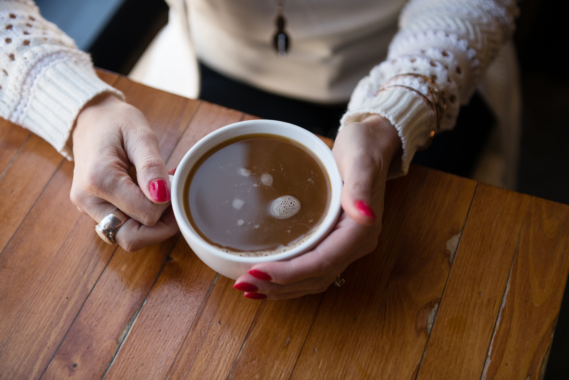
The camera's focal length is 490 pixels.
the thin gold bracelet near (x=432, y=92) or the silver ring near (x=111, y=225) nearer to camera The silver ring
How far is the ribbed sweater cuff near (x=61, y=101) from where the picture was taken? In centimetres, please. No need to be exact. About 37 centimetres
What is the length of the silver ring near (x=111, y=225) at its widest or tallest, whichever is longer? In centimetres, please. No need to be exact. About 2 centimetres
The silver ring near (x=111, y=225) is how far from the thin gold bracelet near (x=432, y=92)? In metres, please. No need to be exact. About 0.26 metres
